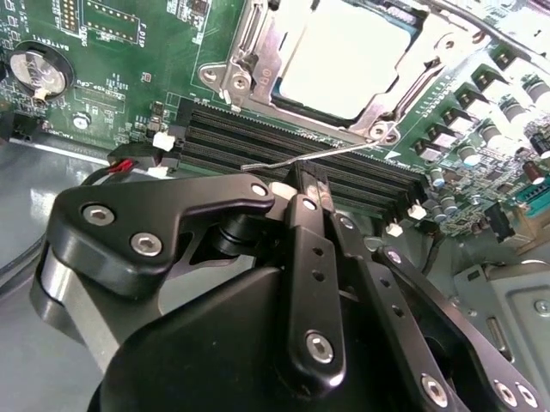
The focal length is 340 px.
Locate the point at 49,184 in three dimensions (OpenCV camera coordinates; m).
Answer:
(-0.107, -0.009, 0.160)

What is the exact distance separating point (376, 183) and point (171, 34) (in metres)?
0.128

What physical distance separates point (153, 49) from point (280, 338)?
0.124m

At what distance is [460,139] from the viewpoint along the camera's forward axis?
174 millimetres

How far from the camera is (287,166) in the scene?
0.184m

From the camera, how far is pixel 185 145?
168 millimetres

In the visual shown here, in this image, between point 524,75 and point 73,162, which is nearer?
point 524,75

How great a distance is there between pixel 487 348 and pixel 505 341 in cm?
12.1

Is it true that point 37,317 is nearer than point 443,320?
No

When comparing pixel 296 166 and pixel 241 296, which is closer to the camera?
pixel 241 296

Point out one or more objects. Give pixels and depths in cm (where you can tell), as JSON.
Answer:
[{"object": "thin wire locking lever", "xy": [343, 150]}, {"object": "silvery cpu cover", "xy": [246, 57], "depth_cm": 13.3}, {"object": "pale cpu", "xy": [343, 51], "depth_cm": 12.9}, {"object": "coin battery", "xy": [40, 70], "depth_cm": 13.7}]

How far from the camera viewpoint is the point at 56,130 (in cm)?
16.9

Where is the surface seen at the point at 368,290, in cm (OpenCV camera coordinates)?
(2.5, 2.3, 8.9)

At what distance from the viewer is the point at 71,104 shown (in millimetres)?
157

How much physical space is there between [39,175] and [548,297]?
0.268 m

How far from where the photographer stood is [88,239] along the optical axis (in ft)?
0.218

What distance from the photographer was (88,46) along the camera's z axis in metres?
0.136

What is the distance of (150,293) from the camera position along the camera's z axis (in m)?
0.072
